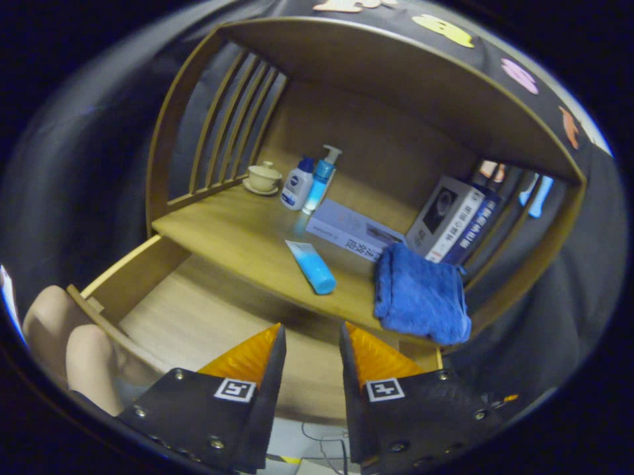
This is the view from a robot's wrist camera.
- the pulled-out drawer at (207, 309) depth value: 33cm
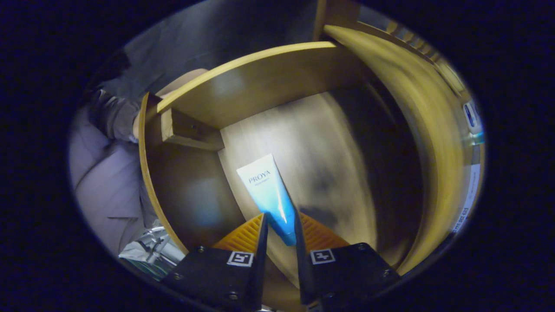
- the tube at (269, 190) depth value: 17cm
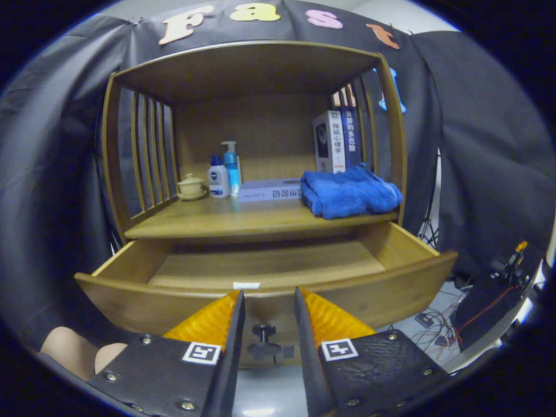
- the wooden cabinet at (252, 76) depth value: 42cm
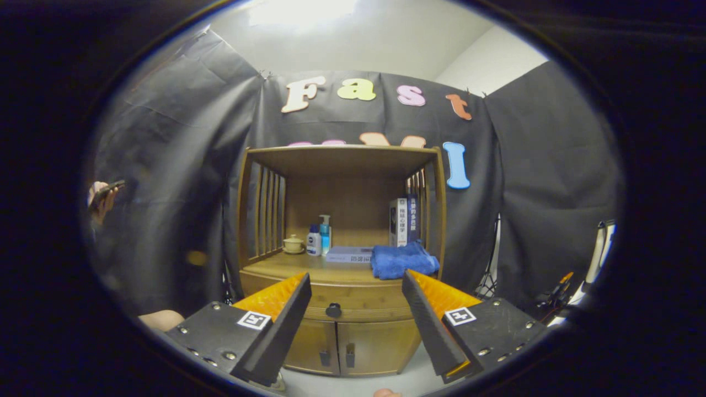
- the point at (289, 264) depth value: 53cm
